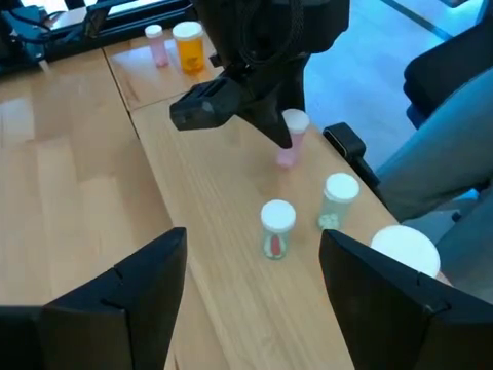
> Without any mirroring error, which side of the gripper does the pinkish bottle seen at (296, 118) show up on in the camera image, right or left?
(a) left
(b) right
b
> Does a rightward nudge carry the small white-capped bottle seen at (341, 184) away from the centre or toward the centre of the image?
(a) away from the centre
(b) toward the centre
a
